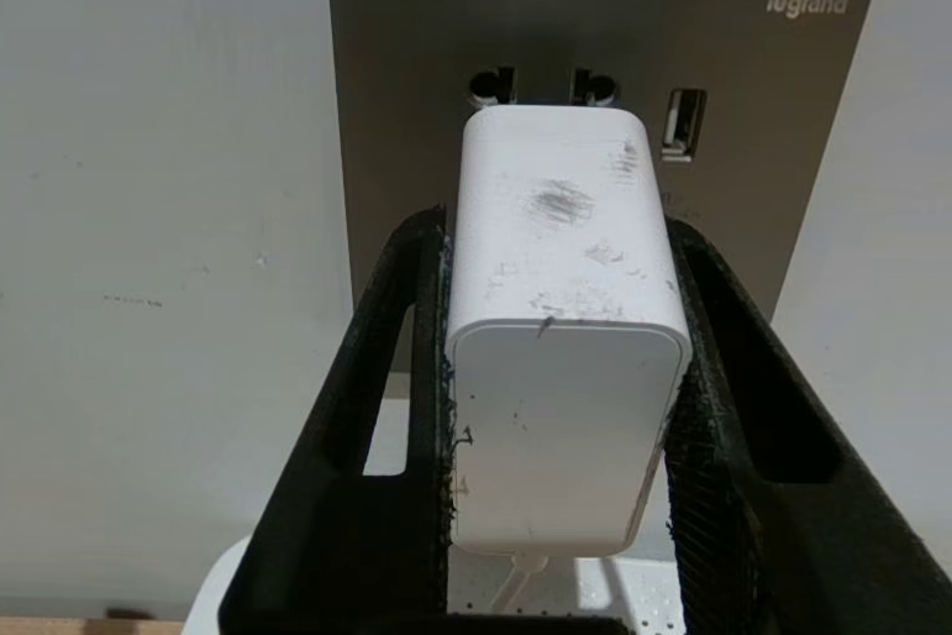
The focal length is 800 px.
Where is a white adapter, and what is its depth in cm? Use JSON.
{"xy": [563, 346], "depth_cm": 9.5}
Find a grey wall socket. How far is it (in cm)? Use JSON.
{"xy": [800, 136], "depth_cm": 13.6}
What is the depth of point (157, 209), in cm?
15.6
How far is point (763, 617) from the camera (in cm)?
7.1
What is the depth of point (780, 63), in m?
0.129
